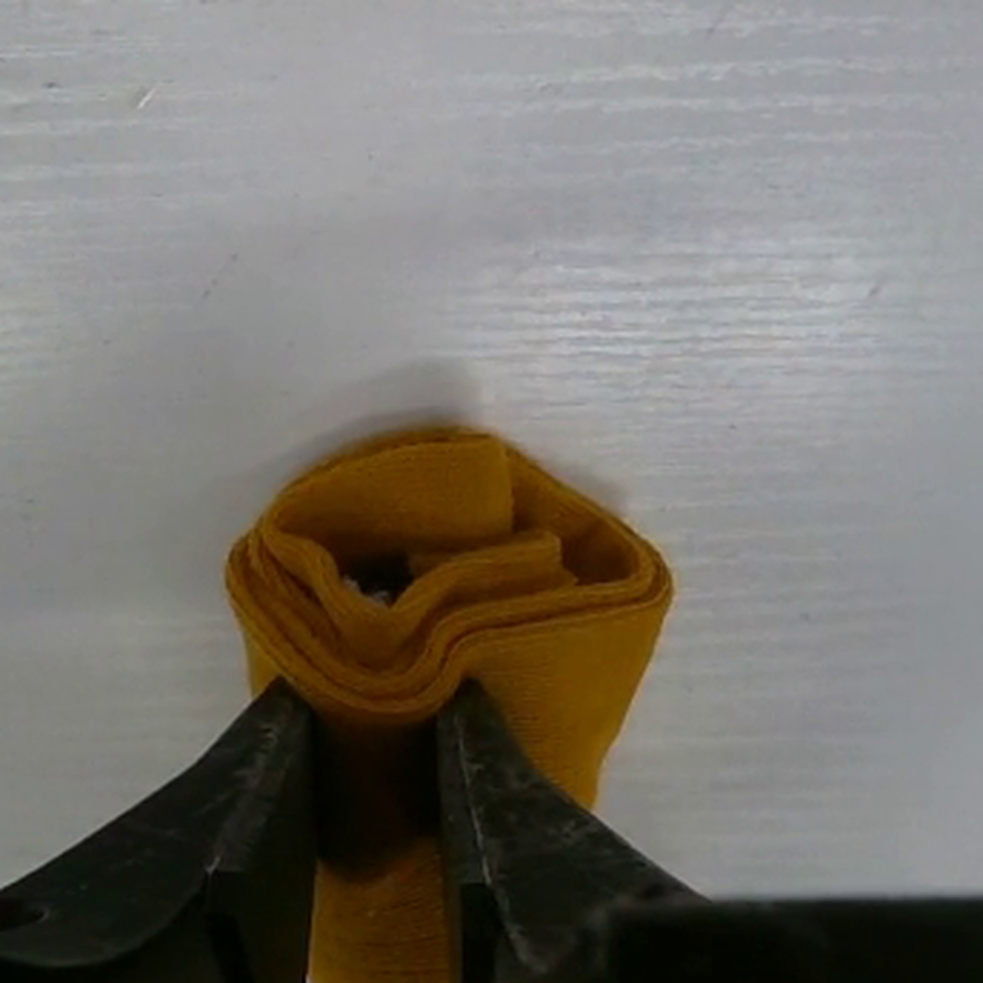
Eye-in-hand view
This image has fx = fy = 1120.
Operator: What distance is the mustard-yellow sock from the robot's fingertips? Use inches. Answer in JSON.
Robot: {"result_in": 1.0}
